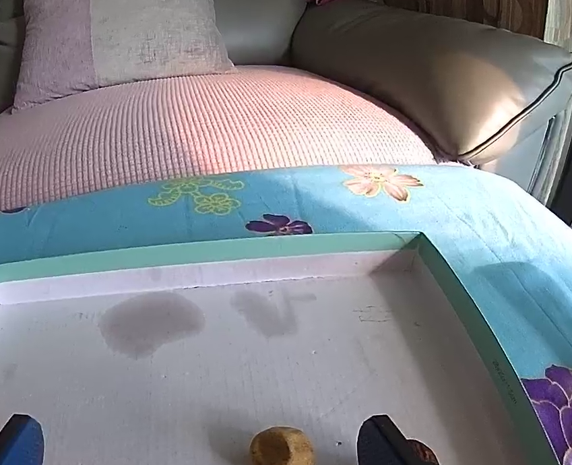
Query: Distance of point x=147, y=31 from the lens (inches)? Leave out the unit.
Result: 25.8
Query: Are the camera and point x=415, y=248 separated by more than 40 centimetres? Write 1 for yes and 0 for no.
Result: 0
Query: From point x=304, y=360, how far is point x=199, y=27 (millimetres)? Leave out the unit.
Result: 679
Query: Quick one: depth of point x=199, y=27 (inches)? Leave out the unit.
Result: 27.2
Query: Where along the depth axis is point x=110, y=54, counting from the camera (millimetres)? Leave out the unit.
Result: 639
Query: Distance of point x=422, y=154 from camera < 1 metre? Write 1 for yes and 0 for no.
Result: 1
